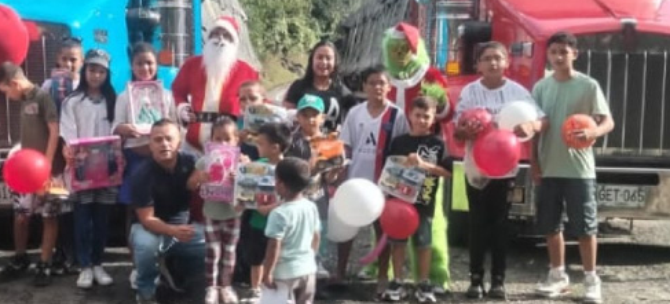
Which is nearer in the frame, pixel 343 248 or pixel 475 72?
pixel 343 248

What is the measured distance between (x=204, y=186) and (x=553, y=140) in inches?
83.6

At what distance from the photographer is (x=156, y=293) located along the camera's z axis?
19.7ft

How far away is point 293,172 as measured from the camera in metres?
4.86

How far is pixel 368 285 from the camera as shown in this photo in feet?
21.6

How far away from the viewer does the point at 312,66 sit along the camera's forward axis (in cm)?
620

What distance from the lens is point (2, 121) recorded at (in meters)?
6.92

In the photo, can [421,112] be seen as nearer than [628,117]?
Yes

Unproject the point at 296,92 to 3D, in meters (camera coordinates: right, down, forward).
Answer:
(-0.23, -0.35, 6.29)

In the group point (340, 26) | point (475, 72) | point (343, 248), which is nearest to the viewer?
point (343, 248)

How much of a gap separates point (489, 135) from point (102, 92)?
91.3 inches

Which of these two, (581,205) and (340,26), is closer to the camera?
(581,205)

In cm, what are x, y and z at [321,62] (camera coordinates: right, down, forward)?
(-8, -53, 617)

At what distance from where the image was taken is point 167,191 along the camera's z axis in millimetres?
5914

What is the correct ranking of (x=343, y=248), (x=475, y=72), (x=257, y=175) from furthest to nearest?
(x=475, y=72), (x=343, y=248), (x=257, y=175)

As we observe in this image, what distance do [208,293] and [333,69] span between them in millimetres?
1531

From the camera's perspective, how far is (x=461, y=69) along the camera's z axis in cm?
833

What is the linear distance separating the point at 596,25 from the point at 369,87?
200 centimetres

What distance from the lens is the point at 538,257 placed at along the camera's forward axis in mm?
7726

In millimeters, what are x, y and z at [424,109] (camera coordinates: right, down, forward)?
(496, -240, 5946)

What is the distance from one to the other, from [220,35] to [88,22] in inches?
50.8

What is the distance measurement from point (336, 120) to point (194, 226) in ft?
3.49

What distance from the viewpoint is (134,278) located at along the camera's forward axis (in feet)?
19.4
